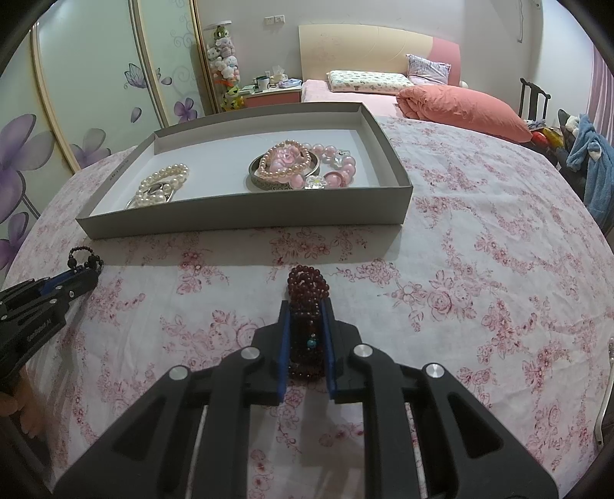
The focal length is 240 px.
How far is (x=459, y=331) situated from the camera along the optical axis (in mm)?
111

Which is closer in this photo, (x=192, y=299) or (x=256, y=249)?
(x=192, y=299)

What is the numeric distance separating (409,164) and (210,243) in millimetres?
210

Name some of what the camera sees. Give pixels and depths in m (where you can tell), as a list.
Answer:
- pink bead bracelet (334, 165)
- round worktop (480, 230): 0.159 m
- wide metal bangle (274, 185)
- dark red bead bracelet (305, 292)

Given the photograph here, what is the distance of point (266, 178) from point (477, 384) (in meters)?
0.21

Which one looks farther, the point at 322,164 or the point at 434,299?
the point at 322,164

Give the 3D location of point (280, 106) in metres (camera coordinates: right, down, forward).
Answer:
(-0.035, -0.198, 0.281)

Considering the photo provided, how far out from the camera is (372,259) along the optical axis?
0.15m

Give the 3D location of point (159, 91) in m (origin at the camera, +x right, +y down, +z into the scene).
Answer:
(-0.962, -1.049, 1.061)

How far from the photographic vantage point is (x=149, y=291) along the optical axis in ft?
0.47

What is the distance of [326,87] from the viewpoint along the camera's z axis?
149.3 cm

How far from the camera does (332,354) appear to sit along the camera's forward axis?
0.262ft

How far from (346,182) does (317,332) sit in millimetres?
123

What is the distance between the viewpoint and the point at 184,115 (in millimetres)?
1425

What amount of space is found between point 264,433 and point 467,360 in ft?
0.38

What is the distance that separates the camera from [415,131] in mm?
284

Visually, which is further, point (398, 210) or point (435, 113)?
point (435, 113)

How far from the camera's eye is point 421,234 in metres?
0.16
